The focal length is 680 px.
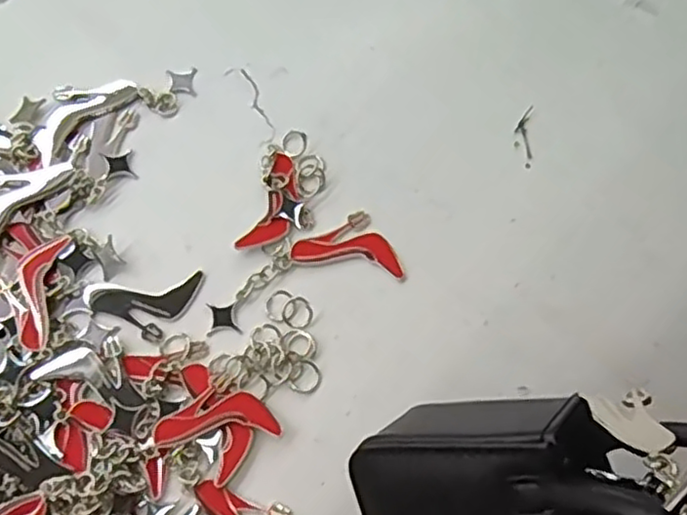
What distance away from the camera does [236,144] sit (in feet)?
0.996

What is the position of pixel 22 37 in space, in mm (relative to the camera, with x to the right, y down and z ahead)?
(-152, -105, 325)

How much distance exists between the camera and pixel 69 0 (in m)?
0.332

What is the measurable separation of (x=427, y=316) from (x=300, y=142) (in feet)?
0.306

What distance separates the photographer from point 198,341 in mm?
274

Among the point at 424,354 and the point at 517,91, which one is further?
the point at 517,91

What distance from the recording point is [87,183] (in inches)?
11.56

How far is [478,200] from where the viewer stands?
29.3 cm

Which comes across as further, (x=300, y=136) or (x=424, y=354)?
(x=300, y=136)

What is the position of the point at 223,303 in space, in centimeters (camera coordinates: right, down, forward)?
(-4.9, 1.9, 27.8)

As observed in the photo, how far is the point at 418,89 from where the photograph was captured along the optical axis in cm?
30.8

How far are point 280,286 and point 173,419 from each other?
66 millimetres

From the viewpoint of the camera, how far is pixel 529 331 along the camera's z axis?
273 mm

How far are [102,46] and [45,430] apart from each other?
0.178 metres

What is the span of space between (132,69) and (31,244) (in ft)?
0.306

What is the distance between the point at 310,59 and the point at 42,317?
16.2cm

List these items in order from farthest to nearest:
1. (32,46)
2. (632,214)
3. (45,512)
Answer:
(32,46) → (632,214) → (45,512)

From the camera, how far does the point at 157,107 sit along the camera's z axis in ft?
1.012

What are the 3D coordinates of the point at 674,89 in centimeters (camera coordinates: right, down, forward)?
(14.8, -7.5, 30.6)

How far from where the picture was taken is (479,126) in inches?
11.93

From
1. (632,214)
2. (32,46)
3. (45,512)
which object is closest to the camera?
(45,512)

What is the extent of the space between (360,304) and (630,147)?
0.137 m
